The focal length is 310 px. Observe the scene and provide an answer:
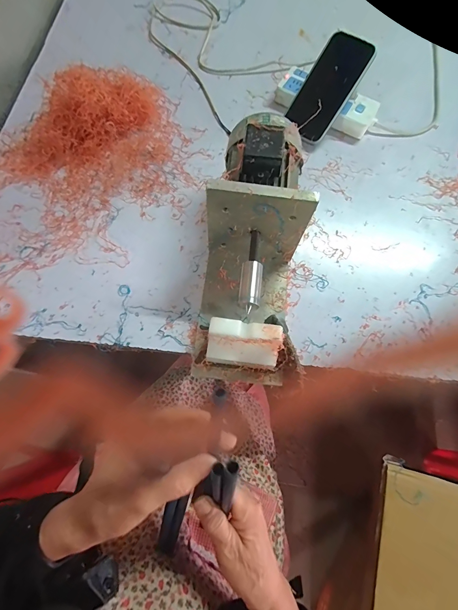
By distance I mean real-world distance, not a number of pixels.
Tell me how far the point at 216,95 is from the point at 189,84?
0.187ft

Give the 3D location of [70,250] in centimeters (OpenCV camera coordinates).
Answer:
(-22.1, -7.6, 42.8)

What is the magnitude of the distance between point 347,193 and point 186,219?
0.843 ft

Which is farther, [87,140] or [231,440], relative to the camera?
[87,140]

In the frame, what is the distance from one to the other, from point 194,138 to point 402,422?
1081mm

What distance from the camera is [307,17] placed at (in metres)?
0.63

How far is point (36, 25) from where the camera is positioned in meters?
0.57

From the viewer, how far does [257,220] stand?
0.35 meters

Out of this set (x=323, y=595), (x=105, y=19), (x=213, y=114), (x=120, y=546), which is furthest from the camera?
(x=323, y=595)

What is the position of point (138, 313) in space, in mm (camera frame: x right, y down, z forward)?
(-119, 11, 403)

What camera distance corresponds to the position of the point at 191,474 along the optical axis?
0.740 ft

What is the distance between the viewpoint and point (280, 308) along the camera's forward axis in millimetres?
401

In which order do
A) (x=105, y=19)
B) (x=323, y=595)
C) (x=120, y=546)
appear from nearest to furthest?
(x=120, y=546), (x=105, y=19), (x=323, y=595)

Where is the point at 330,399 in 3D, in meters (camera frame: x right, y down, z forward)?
(0.342, 0.320, 1.039)

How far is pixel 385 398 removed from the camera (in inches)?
41.99

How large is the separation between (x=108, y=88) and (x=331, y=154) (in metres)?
0.36

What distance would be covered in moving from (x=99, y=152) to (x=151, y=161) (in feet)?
0.26

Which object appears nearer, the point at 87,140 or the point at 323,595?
the point at 87,140

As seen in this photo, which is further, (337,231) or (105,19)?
(105,19)

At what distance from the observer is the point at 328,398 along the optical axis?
40.90 inches

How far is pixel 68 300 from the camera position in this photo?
15.81 inches

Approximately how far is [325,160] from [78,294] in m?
0.43

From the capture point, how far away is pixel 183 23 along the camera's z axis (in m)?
0.61
